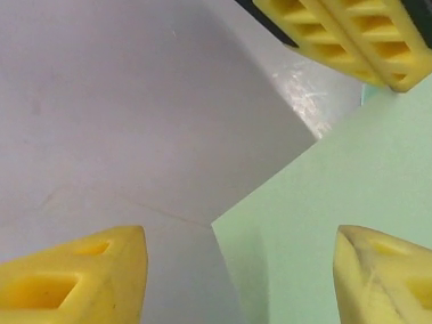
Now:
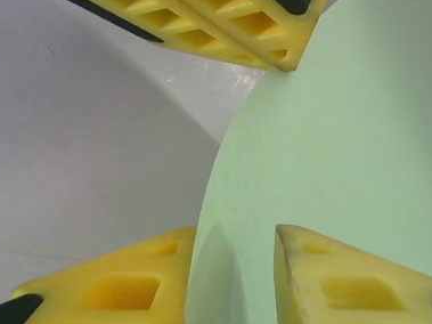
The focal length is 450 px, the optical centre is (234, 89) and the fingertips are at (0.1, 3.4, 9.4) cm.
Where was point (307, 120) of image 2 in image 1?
[406, 135]
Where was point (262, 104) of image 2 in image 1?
[367, 116]
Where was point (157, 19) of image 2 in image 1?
[303, 29]
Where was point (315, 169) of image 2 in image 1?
[406, 180]
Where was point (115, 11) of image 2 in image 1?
[272, 17]
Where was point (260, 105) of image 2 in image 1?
[365, 117]
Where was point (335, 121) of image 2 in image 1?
[429, 141]
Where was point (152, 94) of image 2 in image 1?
[260, 84]
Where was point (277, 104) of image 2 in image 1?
[381, 118]
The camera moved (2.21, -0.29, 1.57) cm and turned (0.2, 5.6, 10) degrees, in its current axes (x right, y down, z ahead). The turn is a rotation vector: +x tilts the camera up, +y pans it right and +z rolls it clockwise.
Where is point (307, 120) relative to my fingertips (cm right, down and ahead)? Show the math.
Match in image 1: (406, 135)
Lens distortion: small
Without the rotation = (406, 135) rotated by (-0.2, -5.6, -10) degrees = (363, 109)
Parallax in x = 363 - 307 = 56 px
Pixels from centre = 363 - 234 = 129 px
Depth = (focal length × move right - pixels from centre × move ahead) / parallax = (450 × 2.21 - 129 × 1.57) / 56 = (994.5 - 202.53) / 56 = 791.97 / 56 = 14.1 cm
Right of the camera = (x - centre x) × depth / focal length = (307 - 234) × 14.1 / 450 = 2.3 cm
Down from the camera = (y - centre y) × depth / focal length = (120 - 89) × 14.1 / 450 = 1.0 cm
From the fingertips = (right, down, depth) - fingertips = (2.3, 1.0, 14.1) - (0.1, 3.4, 9.4) = (2.2, -2.4, 4.7) cm
If I closed now, would that point be between the fingertips? no
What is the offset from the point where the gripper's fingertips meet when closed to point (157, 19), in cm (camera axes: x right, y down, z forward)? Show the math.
Match in image 1: (303, 29)
Lens distortion: small
Without the rotation = (303, 29) rotated by (-0.2, -5.6, -10) degrees = (248, 24)
Parallax in x = 248 - 157 = 91 px
Pixels from centre = 248 - 234 = 14 px
Depth = (focal length × move right - pixels from centre × move ahead) / parallax = (450 × 2.21 - 14 × 1.57) / 91 = (994.5 - 21.98) / 91 = 972.52 / 91 = 10.7 cm
Right of the camera = (x - centre x) × depth / focal length = (157 - 234) × 10.7 / 450 = -1.8 cm
Down from the camera = (y - centre y) × depth / focal length = (19 - 89) × 10.7 / 450 = -1.7 cm
From the fingertips = (right, down, depth) - fingertips = (-1.8, -1.7, 10.7) - (0.1, 3.4, 9.4) = (-1.9, -5.1, 1.3) cm
If I closed now, would that point be between the fingertips? no
